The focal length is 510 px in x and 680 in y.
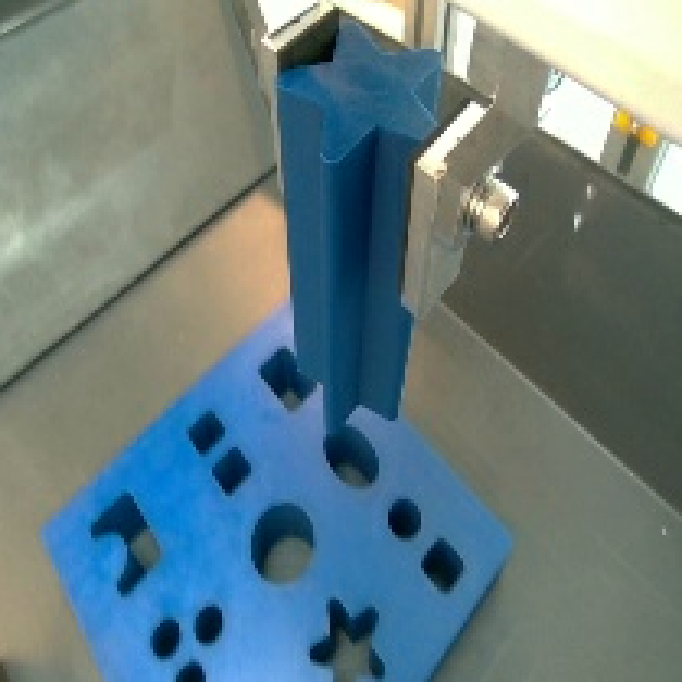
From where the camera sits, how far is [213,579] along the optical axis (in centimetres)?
32.8

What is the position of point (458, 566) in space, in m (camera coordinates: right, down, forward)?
(0.078, 0.112, 0.339)

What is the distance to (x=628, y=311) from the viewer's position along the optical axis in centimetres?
36.6

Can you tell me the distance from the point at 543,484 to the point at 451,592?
0.128 m

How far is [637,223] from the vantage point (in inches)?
13.44

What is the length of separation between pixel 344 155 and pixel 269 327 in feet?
1.030

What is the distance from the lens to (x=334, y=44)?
13.3 cm

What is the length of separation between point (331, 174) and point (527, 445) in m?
0.358

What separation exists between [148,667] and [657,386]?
14.62 inches

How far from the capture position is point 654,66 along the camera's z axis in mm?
66

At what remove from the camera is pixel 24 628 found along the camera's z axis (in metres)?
0.364

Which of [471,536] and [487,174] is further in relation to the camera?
[471,536]

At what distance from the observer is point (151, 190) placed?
522 mm

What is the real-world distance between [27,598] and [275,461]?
0.201 metres

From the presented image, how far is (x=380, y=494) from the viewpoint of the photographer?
1.157ft

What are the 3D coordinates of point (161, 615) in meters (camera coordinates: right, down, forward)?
(-0.113, 0.129, 0.319)

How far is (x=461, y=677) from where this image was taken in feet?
1.128

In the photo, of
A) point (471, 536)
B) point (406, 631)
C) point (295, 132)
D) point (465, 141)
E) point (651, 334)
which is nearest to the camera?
point (465, 141)

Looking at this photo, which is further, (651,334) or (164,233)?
(164,233)

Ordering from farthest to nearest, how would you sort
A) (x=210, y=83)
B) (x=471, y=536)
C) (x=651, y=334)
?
(x=210, y=83) → (x=651, y=334) → (x=471, y=536)

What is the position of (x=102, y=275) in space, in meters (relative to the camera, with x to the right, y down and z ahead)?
(-0.235, -0.048, 0.497)

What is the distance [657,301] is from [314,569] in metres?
0.269

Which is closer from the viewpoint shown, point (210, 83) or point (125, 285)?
point (125, 285)
